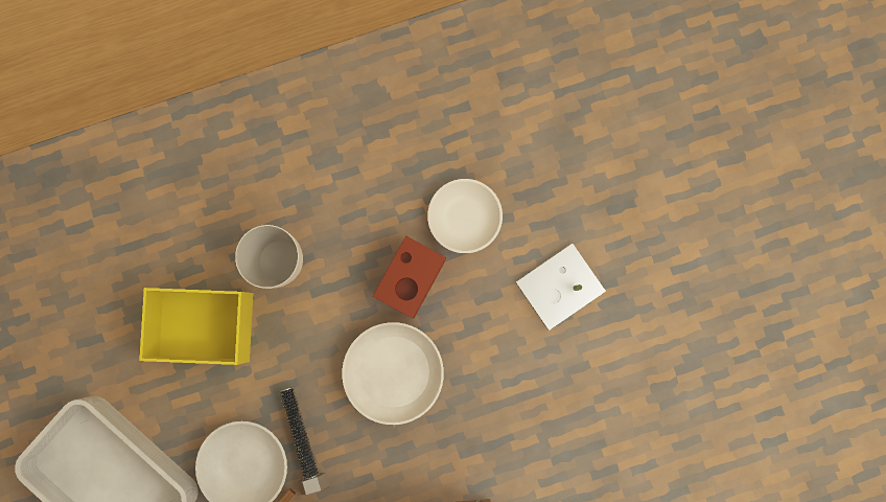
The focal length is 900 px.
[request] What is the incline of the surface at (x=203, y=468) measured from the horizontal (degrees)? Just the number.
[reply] 58
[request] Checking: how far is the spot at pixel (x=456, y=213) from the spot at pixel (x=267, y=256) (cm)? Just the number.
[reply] 23.5
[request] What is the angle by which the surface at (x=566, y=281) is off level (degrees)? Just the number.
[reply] 0
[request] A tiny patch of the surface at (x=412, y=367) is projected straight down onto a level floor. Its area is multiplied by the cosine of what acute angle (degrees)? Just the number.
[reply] 0
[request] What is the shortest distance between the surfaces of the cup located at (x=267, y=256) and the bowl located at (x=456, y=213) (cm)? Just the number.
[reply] 15.4
